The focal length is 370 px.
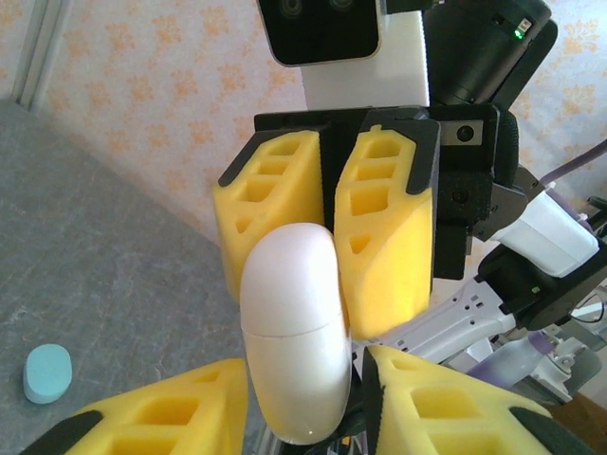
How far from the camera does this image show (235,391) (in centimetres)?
7.6

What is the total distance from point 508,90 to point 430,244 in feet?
0.534

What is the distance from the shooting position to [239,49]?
26.06 inches

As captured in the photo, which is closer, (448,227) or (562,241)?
(448,227)

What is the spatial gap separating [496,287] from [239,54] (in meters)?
0.559

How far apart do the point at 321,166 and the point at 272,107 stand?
0.597m

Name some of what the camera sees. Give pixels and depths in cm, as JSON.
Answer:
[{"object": "case", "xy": [294, 341], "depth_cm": 7.2}]

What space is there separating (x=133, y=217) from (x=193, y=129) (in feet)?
0.679

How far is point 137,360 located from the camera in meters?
0.478

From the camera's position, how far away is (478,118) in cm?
13.6

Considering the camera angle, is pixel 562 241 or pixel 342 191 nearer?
pixel 342 191

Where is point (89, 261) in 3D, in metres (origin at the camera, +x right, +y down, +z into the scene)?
(-0.311, 0.049, 0.550)

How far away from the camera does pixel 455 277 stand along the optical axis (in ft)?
0.489

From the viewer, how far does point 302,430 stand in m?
0.081

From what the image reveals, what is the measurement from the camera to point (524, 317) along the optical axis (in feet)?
1.352

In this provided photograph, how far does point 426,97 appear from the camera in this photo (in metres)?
0.143

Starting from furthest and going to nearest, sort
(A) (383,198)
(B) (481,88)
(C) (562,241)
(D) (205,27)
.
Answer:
1. (D) (205,27)
2. (C) (562,241)
3. (B) (481,88)
4. (A) (383,198)

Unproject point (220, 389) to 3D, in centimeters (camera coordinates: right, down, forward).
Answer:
(-1.5, 3.1, 7.1)
